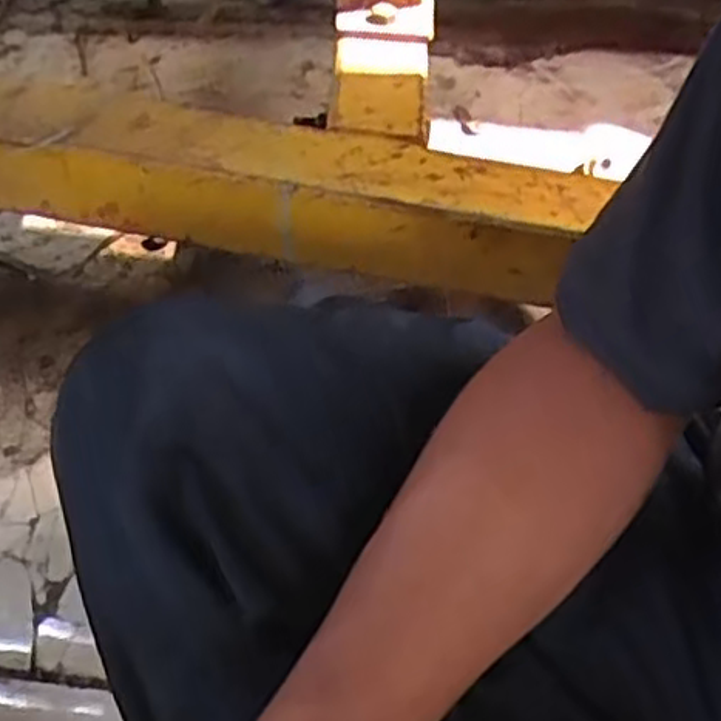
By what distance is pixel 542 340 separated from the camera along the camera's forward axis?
1.450ft

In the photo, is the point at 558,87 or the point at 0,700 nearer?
the point at 0,700

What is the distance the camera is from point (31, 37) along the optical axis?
3.111 ft

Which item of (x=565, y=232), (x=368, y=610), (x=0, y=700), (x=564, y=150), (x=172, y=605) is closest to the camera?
(x=368, y=610)

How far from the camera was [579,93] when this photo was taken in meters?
1.01

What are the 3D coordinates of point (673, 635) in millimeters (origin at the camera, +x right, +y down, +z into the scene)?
(147, 130, 449)

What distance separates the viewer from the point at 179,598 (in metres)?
0.41

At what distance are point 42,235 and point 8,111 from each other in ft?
0.56

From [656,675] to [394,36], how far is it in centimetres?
51.0

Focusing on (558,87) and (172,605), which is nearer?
(172,605)

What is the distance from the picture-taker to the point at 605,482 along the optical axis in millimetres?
417

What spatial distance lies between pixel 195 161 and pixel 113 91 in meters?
0.36

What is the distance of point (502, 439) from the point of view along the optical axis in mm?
417

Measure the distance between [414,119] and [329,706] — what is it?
1.490 feet

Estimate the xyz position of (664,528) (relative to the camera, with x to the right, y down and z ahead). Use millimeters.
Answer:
(148, 82, 466)

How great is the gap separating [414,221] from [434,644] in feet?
1.10

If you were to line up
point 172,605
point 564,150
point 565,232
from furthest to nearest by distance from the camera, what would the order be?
point 564,150, point 565,232, point 172,605

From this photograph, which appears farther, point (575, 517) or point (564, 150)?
point (564, 150)

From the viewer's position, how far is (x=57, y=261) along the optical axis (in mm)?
785

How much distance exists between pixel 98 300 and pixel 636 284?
519 mm

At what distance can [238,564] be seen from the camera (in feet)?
1.32

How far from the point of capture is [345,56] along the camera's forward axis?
70.7 cm

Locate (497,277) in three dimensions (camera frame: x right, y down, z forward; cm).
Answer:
(9.5, -5.8, 66.7)
